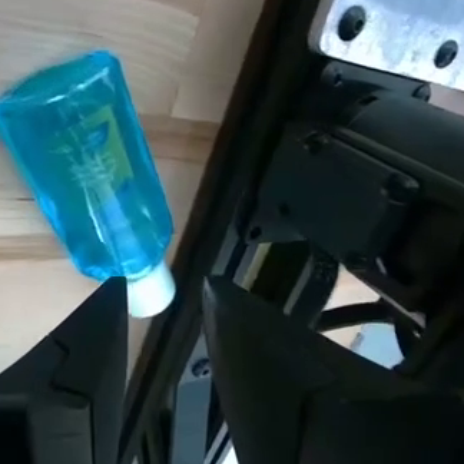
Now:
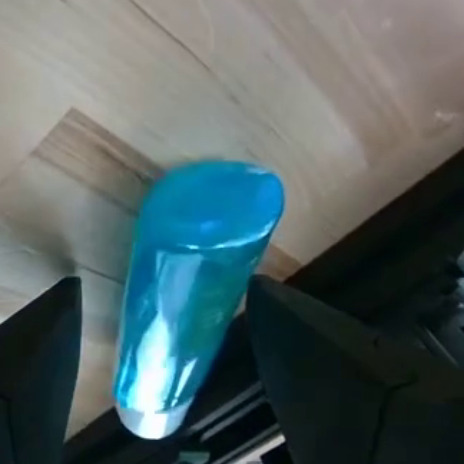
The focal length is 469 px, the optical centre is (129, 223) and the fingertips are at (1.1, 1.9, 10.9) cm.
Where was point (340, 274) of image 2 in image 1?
[245, 112]
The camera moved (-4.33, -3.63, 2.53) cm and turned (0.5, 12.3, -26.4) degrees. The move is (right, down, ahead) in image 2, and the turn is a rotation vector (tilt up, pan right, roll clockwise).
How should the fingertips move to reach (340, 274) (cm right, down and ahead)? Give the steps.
In image 1: (245, 112)
Lens distortion: small
With the camera's turn undone = (245, 112) rotated by (-0.5, -12.3, 26.4) degrees = (180, 159)
Shift in x = 180 - 340 = -160 px
Pixels from centre = 180 - 129 = 51 px
Depth = (focal length * move right - pixels from centre * move ahead) / shift = (469 * (-4.33) - 51 * 2.53) / (-160) = (-2030.77 - 129.03) / (-160) = -2159.8 / (-160) = 13.5 cm
Right of the camera = (x - centre x) * depth / focal length = (340 - 129) * 13.5 / 469 = 6.1 cm
Down from the camera = (y - centre y) * depth / focal length = (274 - 223) * 13.5 / 469 = 1.5 cm
From the fingertips = (right, down, depth) - fingertips = (6.1, 1.5, 13.5) - (1.1, 1.9, 10.9) = (5.0, -0.4, 2.6) cm
Is that point where the fingertips would close? no
